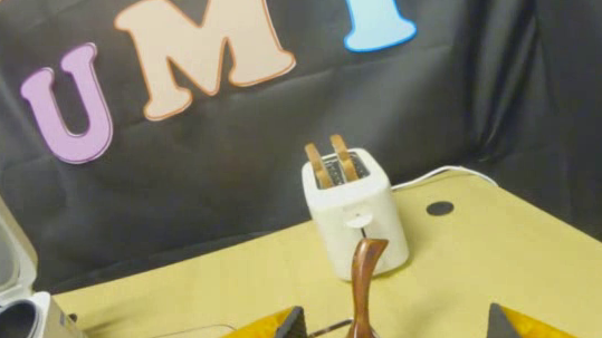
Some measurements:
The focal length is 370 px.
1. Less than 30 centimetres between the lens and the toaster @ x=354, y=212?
No
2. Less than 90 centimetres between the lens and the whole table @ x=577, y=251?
Yes
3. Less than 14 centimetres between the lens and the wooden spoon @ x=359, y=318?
No
